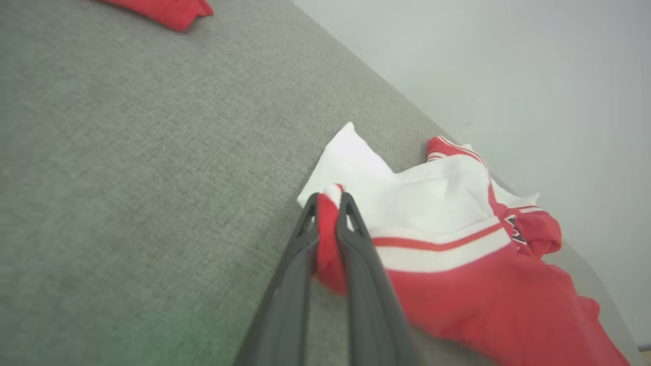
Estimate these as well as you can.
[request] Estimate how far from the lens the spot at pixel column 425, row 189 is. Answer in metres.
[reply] The spot at pixel column 425, row 189 sits about 0.157 metres away.
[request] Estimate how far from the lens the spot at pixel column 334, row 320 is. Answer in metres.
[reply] The spot at pixel column 334, row 320 sits about 0.124 metres away.
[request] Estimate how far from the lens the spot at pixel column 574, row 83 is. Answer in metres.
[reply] The spot at pixel column 574, row 83 sits about 0.433 metres away.
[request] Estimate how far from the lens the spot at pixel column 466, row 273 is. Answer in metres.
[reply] The spot at pixel column 466, row 273 sits about 0.129 metres away.
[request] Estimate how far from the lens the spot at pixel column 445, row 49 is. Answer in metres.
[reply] The spot at pixel column 445, row 49 sits about 0.460 metres away.
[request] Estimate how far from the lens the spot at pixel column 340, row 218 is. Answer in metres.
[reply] The spot at pixel column 340, row 218 sits about 0.089 metres away.
